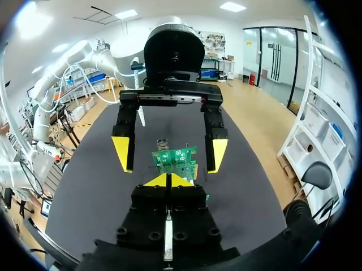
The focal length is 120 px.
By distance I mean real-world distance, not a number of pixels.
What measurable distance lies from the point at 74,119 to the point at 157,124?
2.94 m

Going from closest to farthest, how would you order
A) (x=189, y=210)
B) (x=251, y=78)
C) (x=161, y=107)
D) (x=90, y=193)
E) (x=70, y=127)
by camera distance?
(x=189, y=210) < (x=90, y=193) < (x=161, y=107) < (x=70, y=127) < (x=251, y=78)

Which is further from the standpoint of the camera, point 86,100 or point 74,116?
point 86,100

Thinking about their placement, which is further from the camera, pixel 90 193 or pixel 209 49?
pixel 209 49

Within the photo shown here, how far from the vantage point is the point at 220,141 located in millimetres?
123

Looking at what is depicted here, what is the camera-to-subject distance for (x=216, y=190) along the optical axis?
24.8 centimetres

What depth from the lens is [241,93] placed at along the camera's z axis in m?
2.68

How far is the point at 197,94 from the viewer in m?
0.14

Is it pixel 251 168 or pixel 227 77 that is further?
pixel 227 77

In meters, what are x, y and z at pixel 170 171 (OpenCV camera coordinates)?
(-0.005, 0.064, 0.189)

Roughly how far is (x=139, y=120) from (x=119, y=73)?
24.8 cm

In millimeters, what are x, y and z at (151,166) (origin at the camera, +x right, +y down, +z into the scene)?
(-62, 99, 322)

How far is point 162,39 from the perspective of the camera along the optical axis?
9.1 cm

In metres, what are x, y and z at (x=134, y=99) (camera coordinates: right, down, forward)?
(-0.049, -0.039, 0.140)

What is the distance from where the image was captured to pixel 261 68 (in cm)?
297.0

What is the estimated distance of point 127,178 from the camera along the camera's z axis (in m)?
0.29

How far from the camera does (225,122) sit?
45.6 cm

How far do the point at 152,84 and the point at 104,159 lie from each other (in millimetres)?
325

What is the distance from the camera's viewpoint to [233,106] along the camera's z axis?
213.4 cm

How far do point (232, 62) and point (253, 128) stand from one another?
11.040 ft

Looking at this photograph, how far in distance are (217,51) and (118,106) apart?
4.39 m

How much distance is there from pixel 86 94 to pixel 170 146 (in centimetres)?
400.3

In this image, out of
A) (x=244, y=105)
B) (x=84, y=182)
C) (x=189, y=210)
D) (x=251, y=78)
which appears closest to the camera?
(x=189, y=210)
